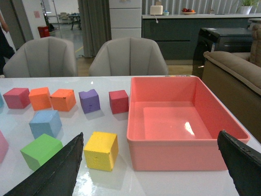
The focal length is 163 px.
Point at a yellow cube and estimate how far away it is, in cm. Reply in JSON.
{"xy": [100, 150], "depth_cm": 35.2}
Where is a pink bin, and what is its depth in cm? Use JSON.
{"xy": [179, 122], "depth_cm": 52.5}
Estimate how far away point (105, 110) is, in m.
0.60
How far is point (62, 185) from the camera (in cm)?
7.5
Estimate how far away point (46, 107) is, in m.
0.61
